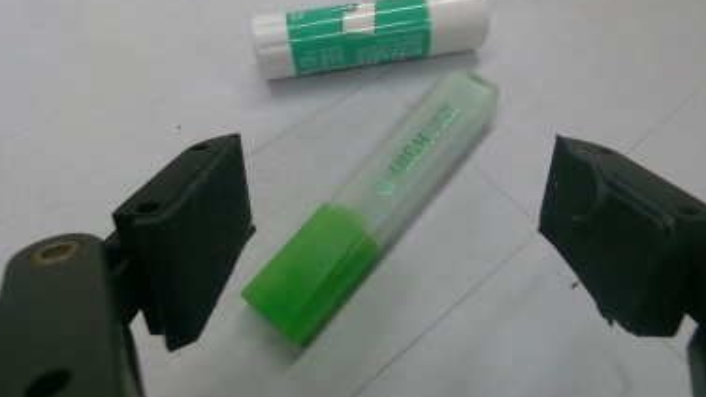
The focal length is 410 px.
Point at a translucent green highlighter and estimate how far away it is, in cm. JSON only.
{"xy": [305, 281], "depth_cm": 12.3}
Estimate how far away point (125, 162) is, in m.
0.160
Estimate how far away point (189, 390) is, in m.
0.122
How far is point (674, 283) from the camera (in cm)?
7.1
